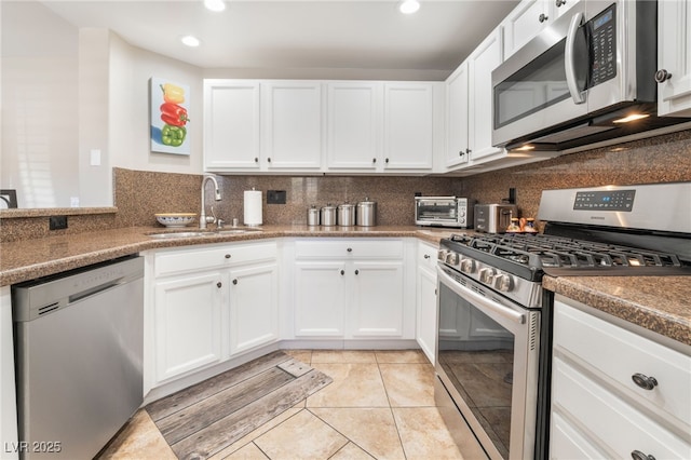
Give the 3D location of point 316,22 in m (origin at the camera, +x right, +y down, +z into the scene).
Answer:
(-0.20, -1.42, 2.08)

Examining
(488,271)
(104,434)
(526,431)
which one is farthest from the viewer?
(104,434)

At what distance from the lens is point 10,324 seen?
93 cm

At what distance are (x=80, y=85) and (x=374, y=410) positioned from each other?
2.95 m

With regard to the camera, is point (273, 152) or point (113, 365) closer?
point (113, 365)

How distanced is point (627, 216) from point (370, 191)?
193 centimetres

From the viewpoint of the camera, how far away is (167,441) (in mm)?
1426

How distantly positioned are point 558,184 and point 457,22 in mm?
1301

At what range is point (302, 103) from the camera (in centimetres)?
252

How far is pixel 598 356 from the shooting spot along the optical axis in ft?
2.24

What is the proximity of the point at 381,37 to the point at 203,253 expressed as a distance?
198 centimetres

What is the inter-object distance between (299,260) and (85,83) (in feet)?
6.58

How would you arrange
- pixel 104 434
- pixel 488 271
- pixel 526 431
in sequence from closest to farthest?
pixel 526 431 → pixel 488 271 → pixel 104 434

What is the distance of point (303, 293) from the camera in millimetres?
2277

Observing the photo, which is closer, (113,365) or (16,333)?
(16,333)

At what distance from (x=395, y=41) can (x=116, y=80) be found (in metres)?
2.12

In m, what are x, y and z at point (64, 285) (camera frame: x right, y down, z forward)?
(-1.01, 0.20, 1.09)

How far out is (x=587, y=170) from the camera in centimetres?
146

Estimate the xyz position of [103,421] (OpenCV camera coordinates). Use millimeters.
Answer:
(-1022, 808, 1279)

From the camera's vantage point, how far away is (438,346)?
161 cm

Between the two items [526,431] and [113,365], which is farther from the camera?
[113,365]

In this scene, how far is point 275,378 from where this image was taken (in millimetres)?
1953

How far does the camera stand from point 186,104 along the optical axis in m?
2.66
